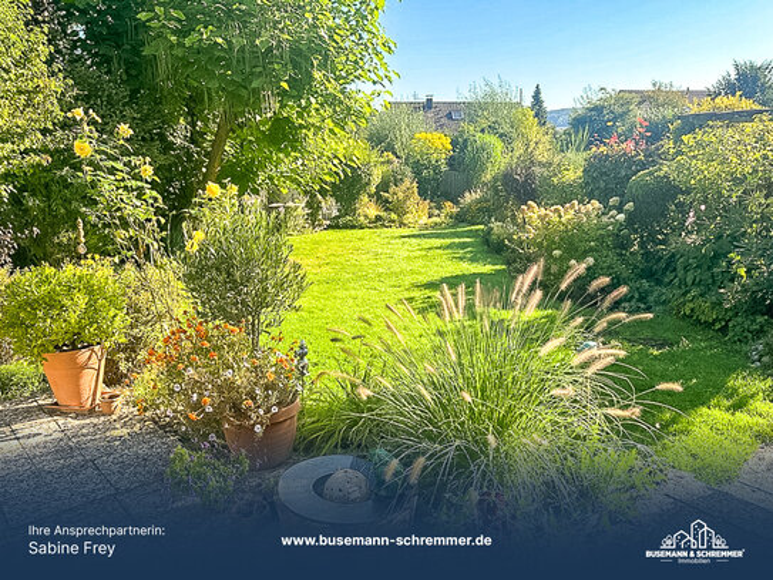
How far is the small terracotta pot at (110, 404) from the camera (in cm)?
390.1
